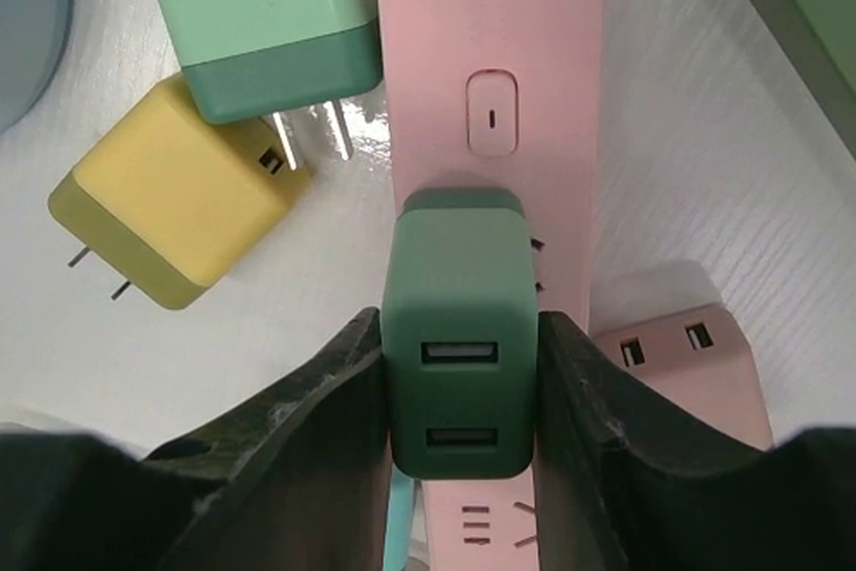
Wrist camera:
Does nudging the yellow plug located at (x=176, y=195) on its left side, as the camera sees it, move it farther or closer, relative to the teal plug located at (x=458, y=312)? closer
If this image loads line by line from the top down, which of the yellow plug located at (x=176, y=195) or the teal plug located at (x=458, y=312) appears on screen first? the yellow plug
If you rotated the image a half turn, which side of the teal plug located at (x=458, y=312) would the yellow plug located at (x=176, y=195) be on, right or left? right
